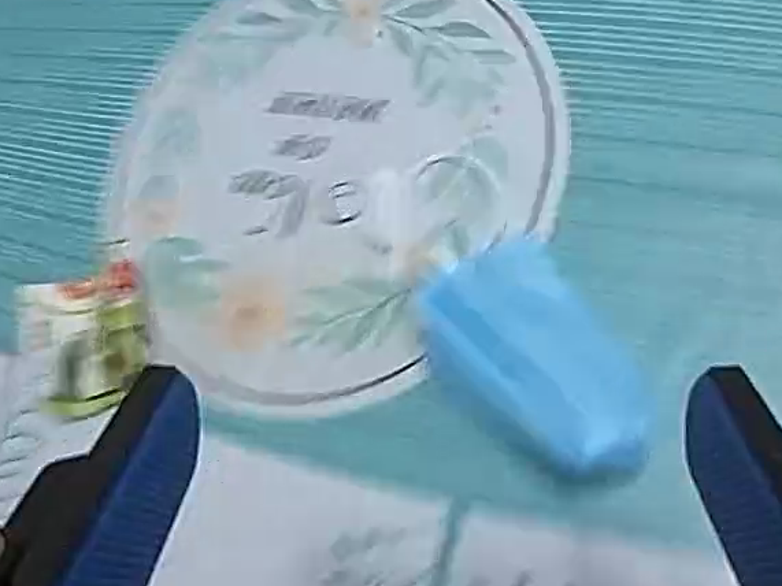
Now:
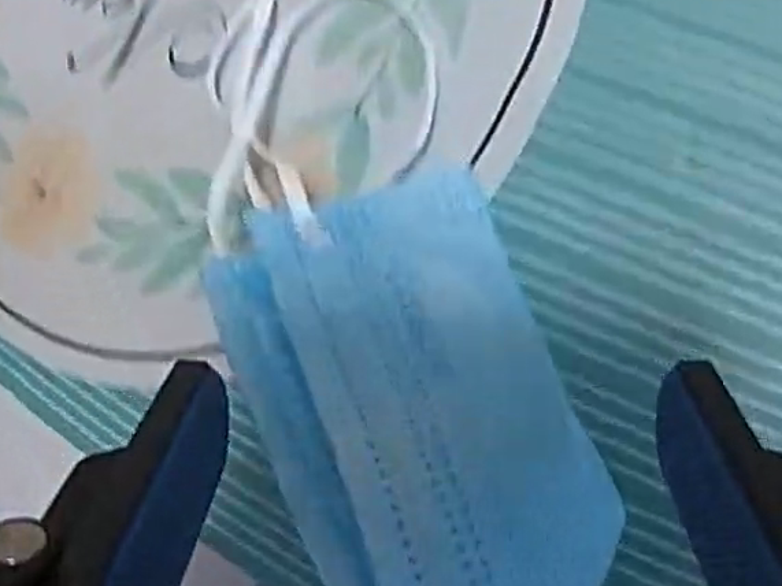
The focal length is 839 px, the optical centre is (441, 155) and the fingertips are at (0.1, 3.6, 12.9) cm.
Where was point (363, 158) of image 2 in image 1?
[465, 246]
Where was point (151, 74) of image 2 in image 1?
[315, 228]
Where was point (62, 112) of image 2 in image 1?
[254, 262]
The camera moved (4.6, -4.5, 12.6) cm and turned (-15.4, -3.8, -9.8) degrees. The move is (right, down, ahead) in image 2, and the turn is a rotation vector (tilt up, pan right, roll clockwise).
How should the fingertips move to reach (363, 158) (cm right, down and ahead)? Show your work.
Same point in image 1: (465, 246)
Lens distortion: small
Without the rotation = (465, 246) rotated by (15.4, 3.8, 9.8) degrees = (525, 28)
Disparity in x = 525 - 363 = 162 px
Pixels from centre = 525 - 441 = 84 px
Depth = (focal length * move right - pixels from centre * move ahead) / disparity = (839 * 4.6 - 84 * 12.6) / 162 = (3859.4 - 1058.4) / 162 = 2801 / 162 = 17.3 cm
Right of the camera = (x - centre x) * depth / focal length = (363 - 441) * 17.3 / 839 = -1.6 cm
Down from the camera = (y - centre y) * depth / focal length = (158 - 155) * 17.3 / 839 = 0.1 cm
Offset = (right, down, depth) - fingertips = (-1.6, 0.1, 17.3) - (0.1, 3.6, 12.9) = (-1.7, -3.5, 4.4) cm
Between the fingers? no
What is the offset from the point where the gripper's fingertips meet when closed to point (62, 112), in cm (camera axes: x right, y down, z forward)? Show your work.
Same point in image 1: (254, 262)
Lens distortion: too large to triangulate
Estimated depth ≈ 19.5 cm
Right of the camera ≈ -9.5 cm
Down from the camera ≈ -1.1 cm
Offset = (right, down, depth) - fingertips = (-9.5, -1.1, 19.5) - (0.1, 3.6, 12.9) = (-9.6, -4.7, 6.6) cm
Between the fingers? no
